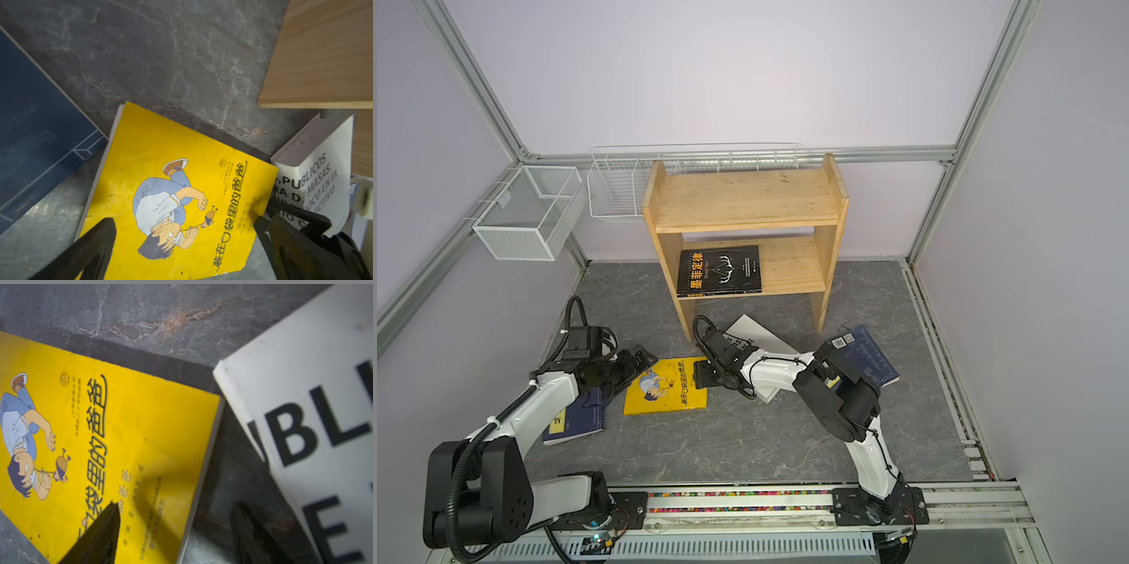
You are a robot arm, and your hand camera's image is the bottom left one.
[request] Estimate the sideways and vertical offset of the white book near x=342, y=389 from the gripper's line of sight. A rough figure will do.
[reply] Right by 4 centimetres; up by 7 centimetres
